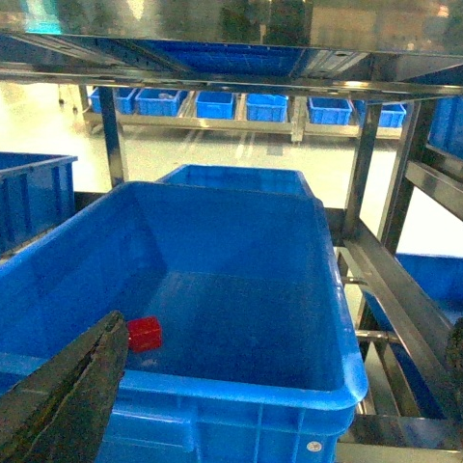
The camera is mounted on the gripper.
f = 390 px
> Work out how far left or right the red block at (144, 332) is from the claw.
147 mm to the left
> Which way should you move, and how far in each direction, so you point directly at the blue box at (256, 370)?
3 mm to the left; 322 mm down
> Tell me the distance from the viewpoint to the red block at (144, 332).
Approximately 499 mm
